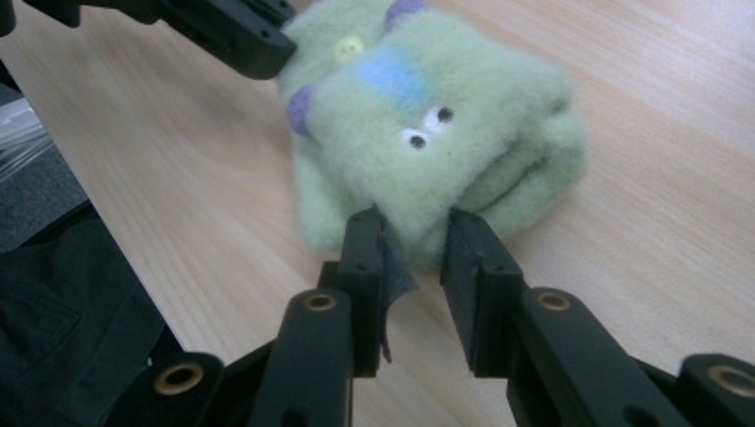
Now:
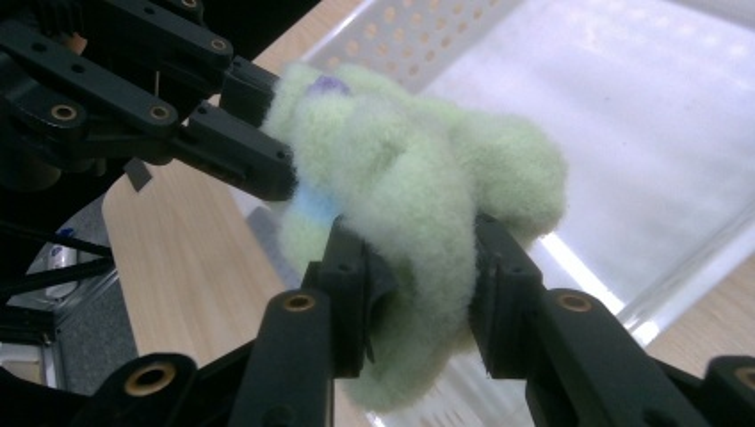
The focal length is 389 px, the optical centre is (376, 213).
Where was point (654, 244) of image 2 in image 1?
out of view
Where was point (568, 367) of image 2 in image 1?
on the gripper
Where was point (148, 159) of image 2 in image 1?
moved
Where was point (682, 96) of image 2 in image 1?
out of view
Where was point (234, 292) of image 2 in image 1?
out of view
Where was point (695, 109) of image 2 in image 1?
out of view
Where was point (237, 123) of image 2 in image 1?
moved
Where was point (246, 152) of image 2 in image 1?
moved
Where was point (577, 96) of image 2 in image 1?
out of view
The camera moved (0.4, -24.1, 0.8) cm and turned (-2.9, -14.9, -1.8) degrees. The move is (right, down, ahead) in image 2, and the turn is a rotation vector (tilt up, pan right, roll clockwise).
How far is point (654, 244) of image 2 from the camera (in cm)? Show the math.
In image 1: out of view, so can't triangulate
Depth by eye ≈ 19.3 cm
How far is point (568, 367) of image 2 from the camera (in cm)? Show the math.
In image 1: it moves with the camera, so can't triangulate
Depth by eye ≈ 5.5 cm
